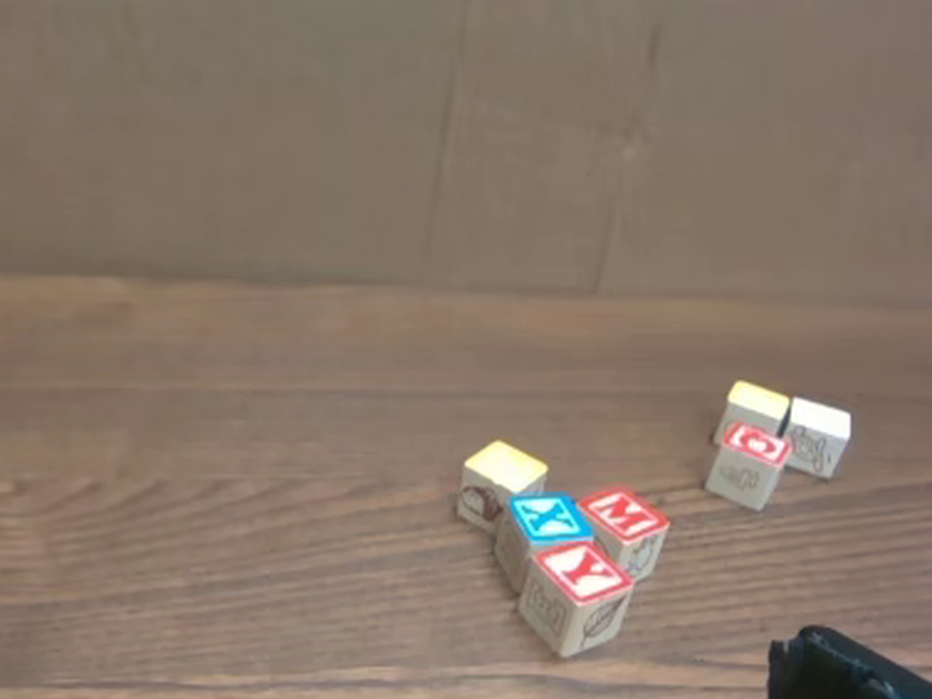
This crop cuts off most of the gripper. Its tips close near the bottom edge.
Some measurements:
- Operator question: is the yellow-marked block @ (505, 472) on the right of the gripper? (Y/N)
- Y
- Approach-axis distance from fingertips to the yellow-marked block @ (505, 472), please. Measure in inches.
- 9.7 in
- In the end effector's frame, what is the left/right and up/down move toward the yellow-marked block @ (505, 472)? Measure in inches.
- 2.8 in to the right and 5.0 in down
